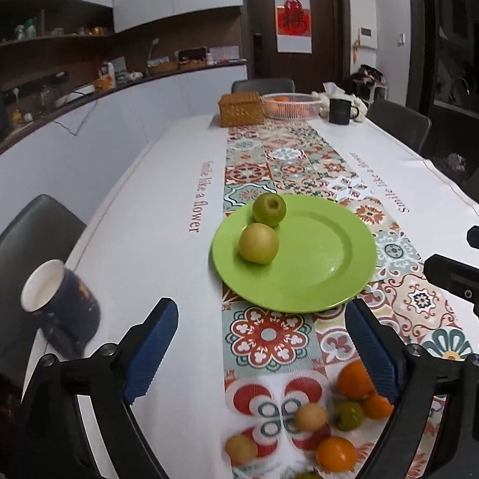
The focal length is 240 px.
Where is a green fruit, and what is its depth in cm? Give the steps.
Position in the image: (269, 206)
Edges: (253, 203), (285, 214)
Size in the image = sqrt((285 - 253)^2 + (214 - 203)^2) = 34 px
Actual size ≈ 4.9 cm
Distance = focal length * actual size / size in the image = 240 * 4.9 / 34 = 34.6 cm
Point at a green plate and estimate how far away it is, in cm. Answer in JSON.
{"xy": [326, 259], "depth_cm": 30.7}
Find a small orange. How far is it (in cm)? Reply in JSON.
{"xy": [354, 382], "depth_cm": 16.3}
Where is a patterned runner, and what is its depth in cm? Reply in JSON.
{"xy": [282, 361], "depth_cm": 21.5}
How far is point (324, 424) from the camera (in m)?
0.162
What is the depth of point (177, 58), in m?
1.525
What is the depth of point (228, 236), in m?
0.331
